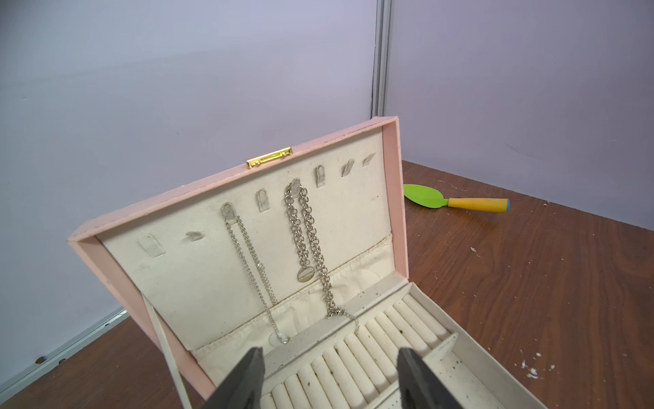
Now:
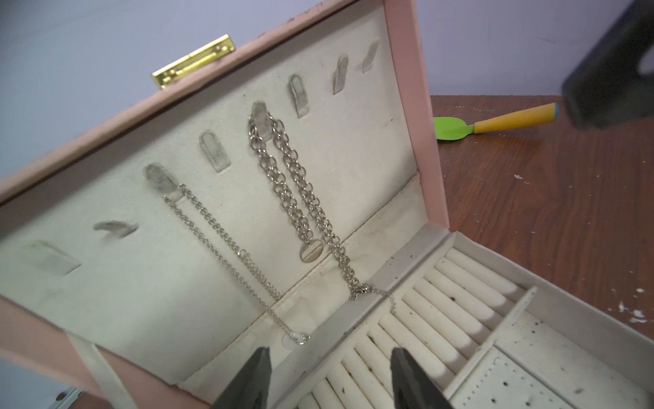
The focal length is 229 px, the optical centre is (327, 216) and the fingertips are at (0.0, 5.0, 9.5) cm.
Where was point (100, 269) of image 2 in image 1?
[174, 258]
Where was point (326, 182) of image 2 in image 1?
[326, 229]
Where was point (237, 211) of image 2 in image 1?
[264, 237]
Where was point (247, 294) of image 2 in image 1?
[255, 295]
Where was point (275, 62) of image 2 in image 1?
[310, 156]
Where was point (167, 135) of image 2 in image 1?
[239, 187]
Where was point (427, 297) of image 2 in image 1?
[383, 326]
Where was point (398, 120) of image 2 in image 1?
[382, 197]
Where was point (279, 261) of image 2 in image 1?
[282, 277]
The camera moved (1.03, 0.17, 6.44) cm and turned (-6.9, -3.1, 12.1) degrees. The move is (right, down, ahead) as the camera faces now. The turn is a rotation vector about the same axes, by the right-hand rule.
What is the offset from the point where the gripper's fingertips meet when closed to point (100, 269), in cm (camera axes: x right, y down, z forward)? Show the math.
Match in image 1: (174, 258)
Lens distortion: small
Without the rotation = (174, 258) rotated by (6.9, 3.1, -12.1) degrees = (203, 257)
Parallax in x = 203 - 100 = 103 px
Pixels from centre = 203 - 327 = -124 px
Depth = (focal length · move right - pixels from centre · move ahead) / parallax = (229 · 1.03 - (-124) · 6.44) / 103 = (235.87 - (-798.56)) / 103 = 1034.43 / 103 = 10.0 cm
Right of the camera ≈ -10.0 cm
Down from the camera ≈ 2.2 cm
Offset = (right, down, depth) - fingertips = (-10.0, 2.2, 10.0) - (0.0, 5.0, 9.5) = (-10.0, -2.8, 0.5) cm
Between the fingers? no
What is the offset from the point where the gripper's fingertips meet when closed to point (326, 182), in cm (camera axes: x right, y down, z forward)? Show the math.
Match in image 1: (326, 229)
Lens distortion: small, but non-square pixels can throw off triangulation
Depth ≈ 18.2 cm
Right of the camera ≈ -0.1 cm
Down from the camera ≈ -2.5 cm
Offset = (right, down, depth) - fingertips = (-0.1, -2.5, 18.2) - (0.0, 5.0, 9.5) = (-0.1, -7.5, 8.7) cm
Between the fingers? no
